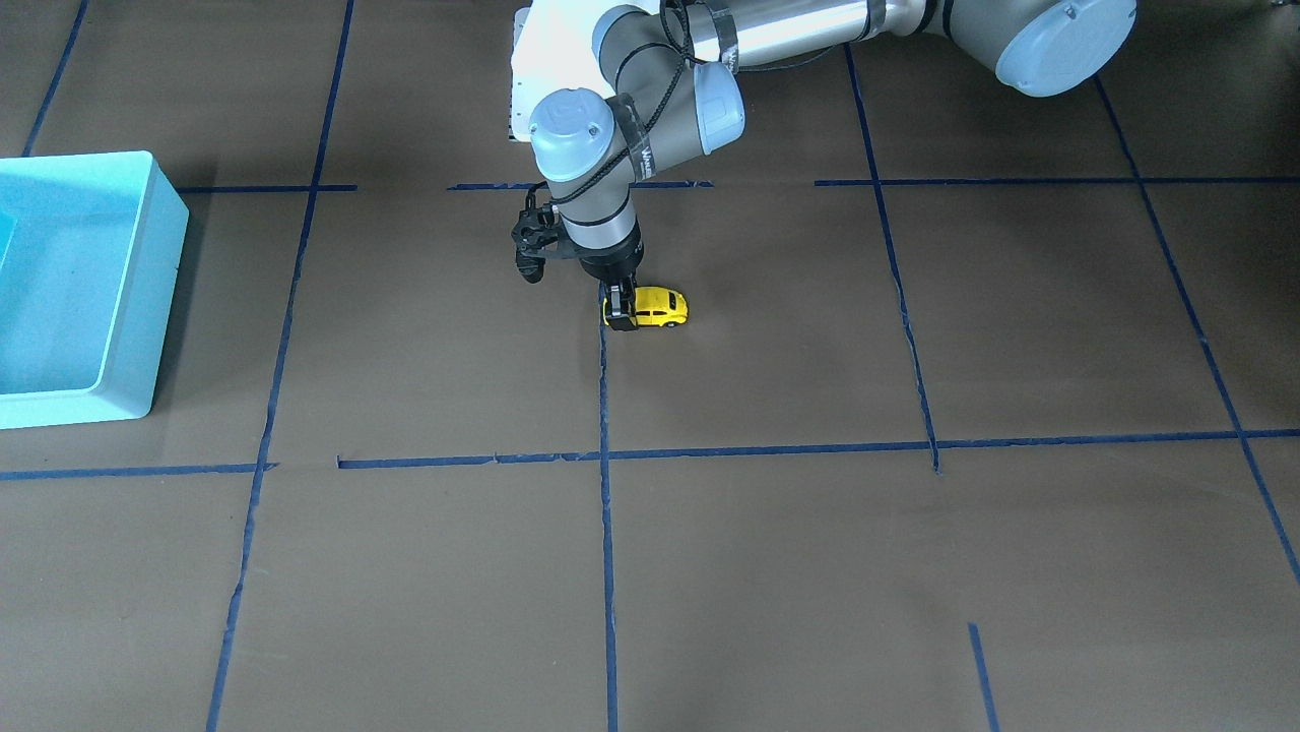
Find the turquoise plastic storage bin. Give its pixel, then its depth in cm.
(91, 244), 91.7 cm
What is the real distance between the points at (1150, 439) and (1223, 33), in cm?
81.0
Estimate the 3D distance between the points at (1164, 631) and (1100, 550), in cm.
10.1
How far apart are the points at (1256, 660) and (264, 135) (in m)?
1.406
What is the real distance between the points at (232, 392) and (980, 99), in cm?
114.2
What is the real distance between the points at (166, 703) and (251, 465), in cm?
25.0
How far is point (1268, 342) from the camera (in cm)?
93.6
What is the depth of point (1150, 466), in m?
0.854
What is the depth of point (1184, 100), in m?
1.122
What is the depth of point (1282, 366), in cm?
92.4
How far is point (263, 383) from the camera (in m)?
0.850
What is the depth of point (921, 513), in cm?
81.8
